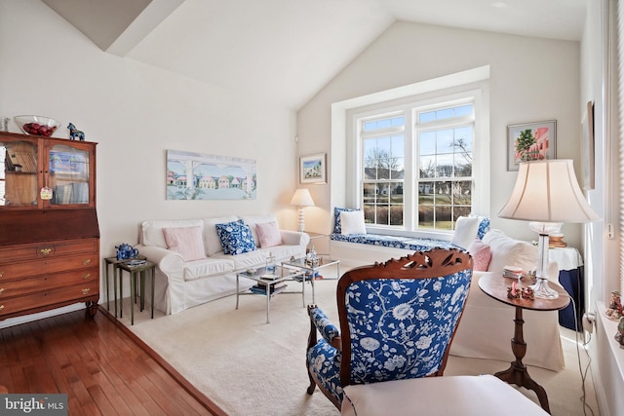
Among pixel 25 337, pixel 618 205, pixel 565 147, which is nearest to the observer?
pixel 618 205

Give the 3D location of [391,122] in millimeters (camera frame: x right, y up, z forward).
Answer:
(1365, 1474, 5316)

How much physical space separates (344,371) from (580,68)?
12.7 ft

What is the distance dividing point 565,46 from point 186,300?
4.83m

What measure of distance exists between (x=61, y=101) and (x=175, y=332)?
260cm

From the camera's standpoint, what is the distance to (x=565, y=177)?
5.29ft

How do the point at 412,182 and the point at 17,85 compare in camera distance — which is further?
the point at 412,182

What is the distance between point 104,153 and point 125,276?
141 cm

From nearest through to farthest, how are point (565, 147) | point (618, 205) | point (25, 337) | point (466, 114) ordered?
point (618, 205) < point (25, 337) < point (565, 147) < point (466, 114)

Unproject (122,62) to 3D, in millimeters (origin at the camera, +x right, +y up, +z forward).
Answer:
(-2181, 1671, 3559)

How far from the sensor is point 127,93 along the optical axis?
3.60 m

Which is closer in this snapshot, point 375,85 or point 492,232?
point 492,232

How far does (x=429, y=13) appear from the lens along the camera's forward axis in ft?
12.8

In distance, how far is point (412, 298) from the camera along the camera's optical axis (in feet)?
3.77

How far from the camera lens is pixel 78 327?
283 centimetres

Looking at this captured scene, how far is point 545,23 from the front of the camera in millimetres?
3072

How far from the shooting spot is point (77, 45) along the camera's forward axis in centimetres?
325

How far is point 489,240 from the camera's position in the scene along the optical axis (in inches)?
109

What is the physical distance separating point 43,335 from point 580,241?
519 centimetres

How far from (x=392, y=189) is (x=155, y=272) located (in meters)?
3.81

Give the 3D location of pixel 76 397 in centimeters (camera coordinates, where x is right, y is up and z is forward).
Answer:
(-140, -113, 184)

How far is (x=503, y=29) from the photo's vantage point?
3.55 meters
